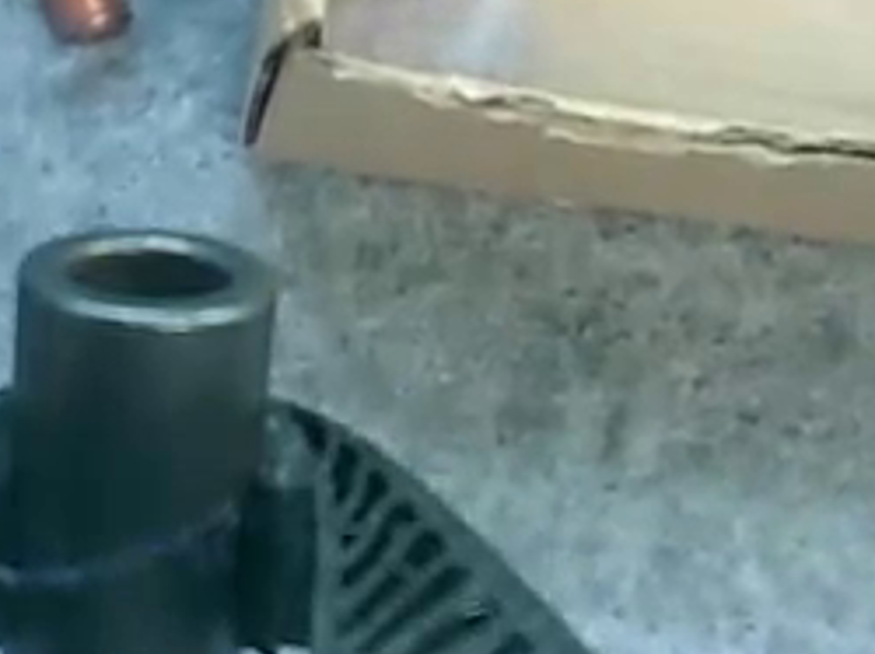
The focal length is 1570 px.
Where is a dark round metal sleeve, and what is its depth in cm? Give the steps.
Pixel: (145, 327)
Endpoints: (5, 485), (238, 508)
Size in the image = sqrt((238 - 5)^2 + (508 - 485)^2) = 234 px
True size: about 1.7 cm
Depth = focal length * true size / size in the image = 1570 * 1.7 / 234 = 11.4 cm
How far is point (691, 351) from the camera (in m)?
0.191
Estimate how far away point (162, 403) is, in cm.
11.0
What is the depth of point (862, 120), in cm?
19.7
